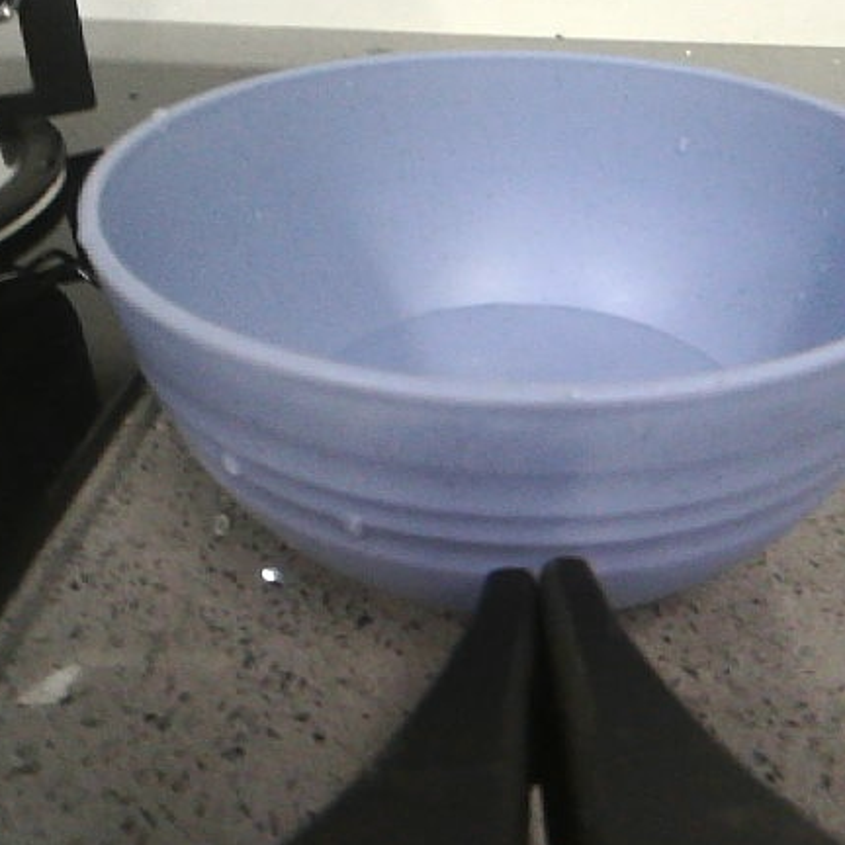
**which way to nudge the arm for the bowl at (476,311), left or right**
left

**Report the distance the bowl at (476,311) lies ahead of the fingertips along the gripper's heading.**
about 14.1 centimeters

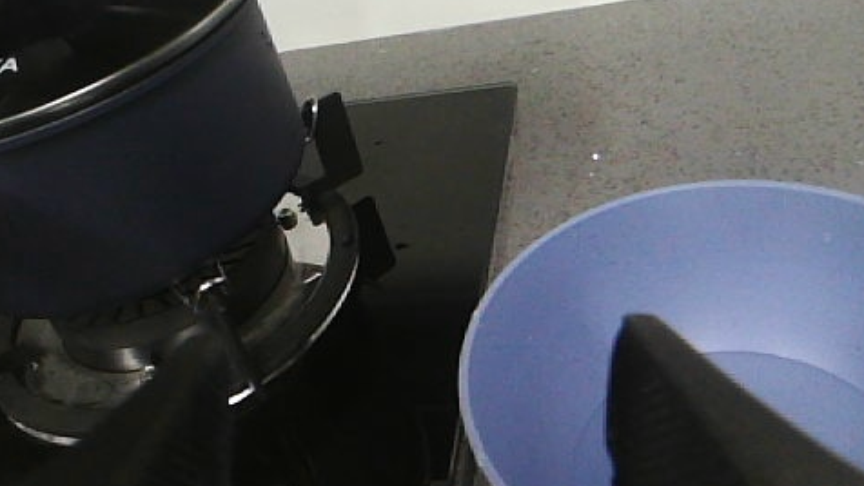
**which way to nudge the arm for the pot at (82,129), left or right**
left

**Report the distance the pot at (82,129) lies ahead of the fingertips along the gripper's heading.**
about 18.5 centimeters

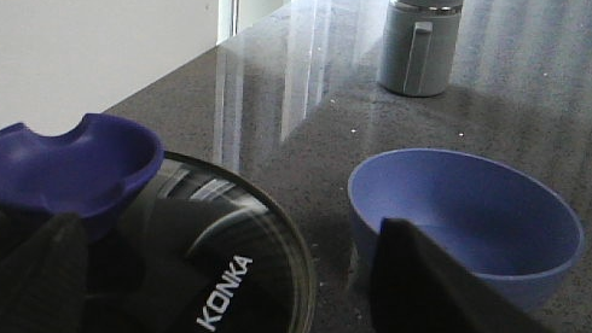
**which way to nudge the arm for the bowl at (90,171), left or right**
left

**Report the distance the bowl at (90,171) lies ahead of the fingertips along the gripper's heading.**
about 8.0 centimeters

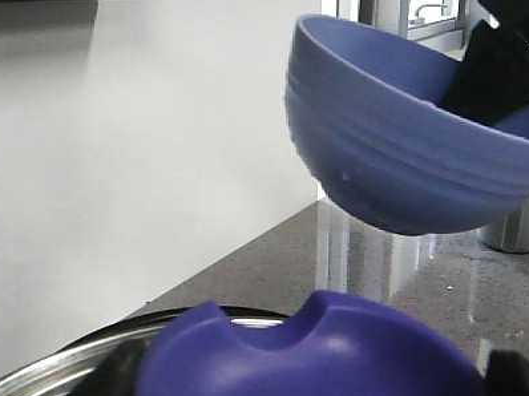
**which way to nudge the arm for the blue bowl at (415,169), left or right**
right

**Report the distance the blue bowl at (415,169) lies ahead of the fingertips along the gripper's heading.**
about 17.8 centimeters

